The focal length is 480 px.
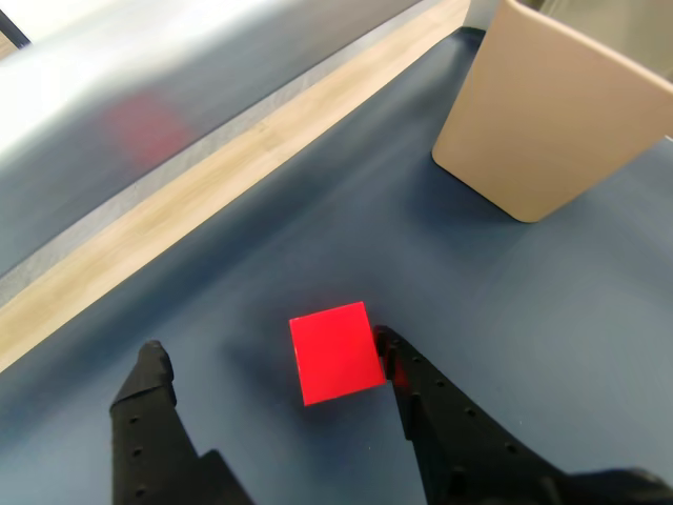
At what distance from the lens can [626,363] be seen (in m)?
0.169

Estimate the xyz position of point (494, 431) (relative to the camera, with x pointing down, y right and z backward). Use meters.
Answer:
(0.038, 0.033, -0.083)

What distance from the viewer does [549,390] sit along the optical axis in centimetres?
16.5

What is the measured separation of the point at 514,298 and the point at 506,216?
3.9 centimetres

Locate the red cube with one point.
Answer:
(337, 351)

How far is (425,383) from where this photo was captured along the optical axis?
10.6 cm

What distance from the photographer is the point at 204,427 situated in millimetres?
159

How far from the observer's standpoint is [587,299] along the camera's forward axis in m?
0.184

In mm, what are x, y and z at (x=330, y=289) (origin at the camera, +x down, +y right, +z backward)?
(20, 2, -185)

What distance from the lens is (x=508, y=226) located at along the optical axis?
20.0 cm

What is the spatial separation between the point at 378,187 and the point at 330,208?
2.4cm

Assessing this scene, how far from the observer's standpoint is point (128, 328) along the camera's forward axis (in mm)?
175

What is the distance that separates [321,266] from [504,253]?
7.8cm

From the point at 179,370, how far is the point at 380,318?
0.259ft

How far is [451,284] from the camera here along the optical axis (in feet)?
0.615

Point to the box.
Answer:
[556,116]
